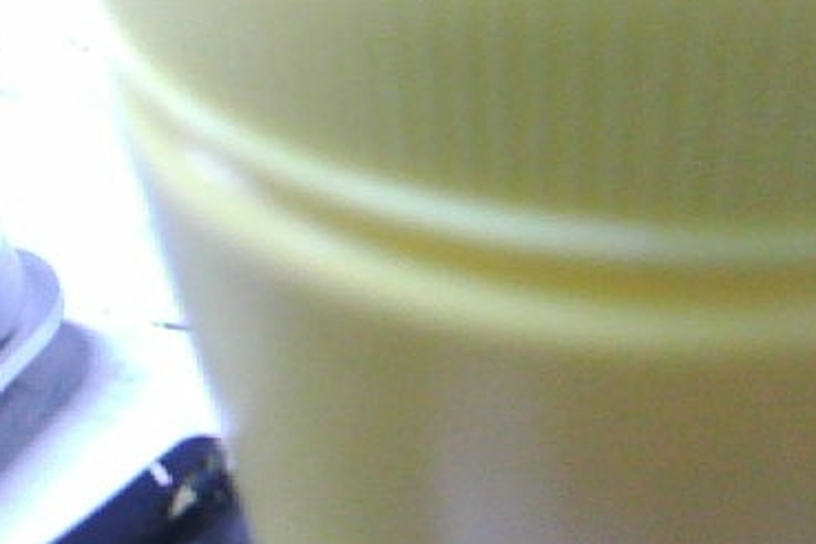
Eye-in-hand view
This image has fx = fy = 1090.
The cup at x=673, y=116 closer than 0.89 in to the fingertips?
no
